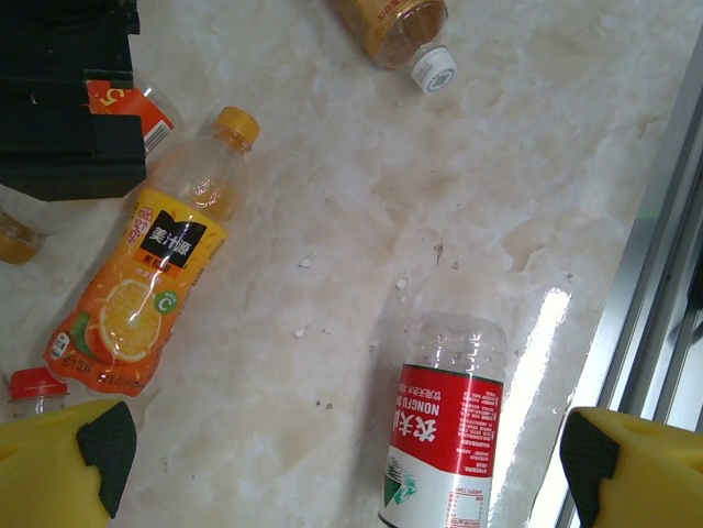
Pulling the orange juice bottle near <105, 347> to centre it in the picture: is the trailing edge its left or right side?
Left

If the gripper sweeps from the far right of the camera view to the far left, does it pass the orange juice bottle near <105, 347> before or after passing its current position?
After

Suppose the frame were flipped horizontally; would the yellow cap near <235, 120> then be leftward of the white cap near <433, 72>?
No

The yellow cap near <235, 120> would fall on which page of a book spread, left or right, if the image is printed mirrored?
Right

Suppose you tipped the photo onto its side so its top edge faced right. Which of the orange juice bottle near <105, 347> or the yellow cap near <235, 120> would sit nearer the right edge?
The yellow cap

